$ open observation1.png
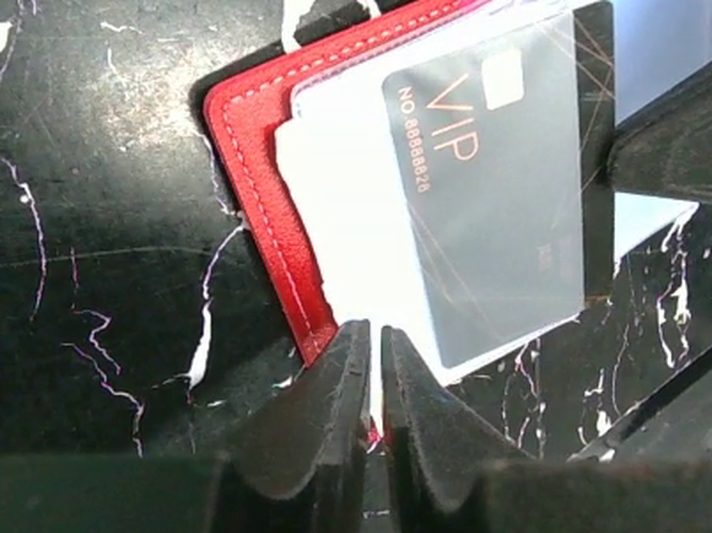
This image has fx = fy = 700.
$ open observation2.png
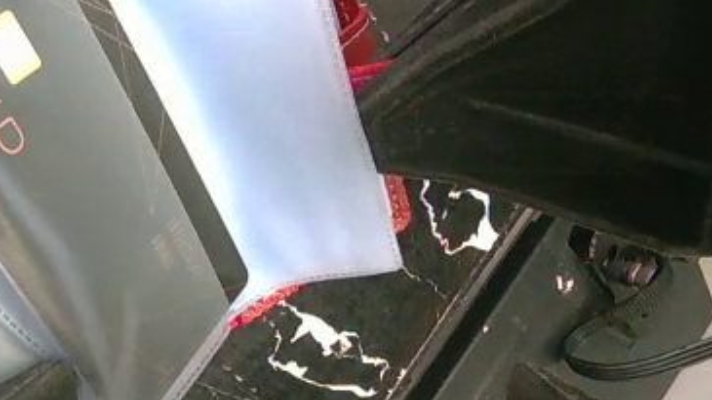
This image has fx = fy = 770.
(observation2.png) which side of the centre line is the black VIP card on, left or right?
Left

